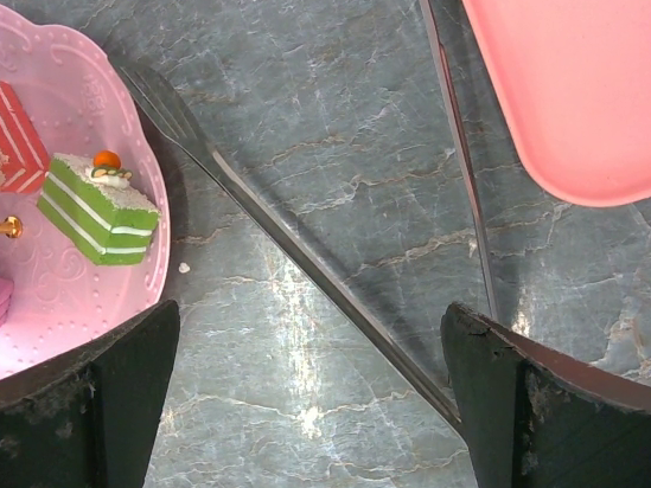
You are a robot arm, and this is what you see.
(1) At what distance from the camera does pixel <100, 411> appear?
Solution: Maybe 0.093 m.
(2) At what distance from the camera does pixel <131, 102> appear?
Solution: Maybe 0.243 m.
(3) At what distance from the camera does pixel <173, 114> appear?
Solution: Maybe 0.260 m.
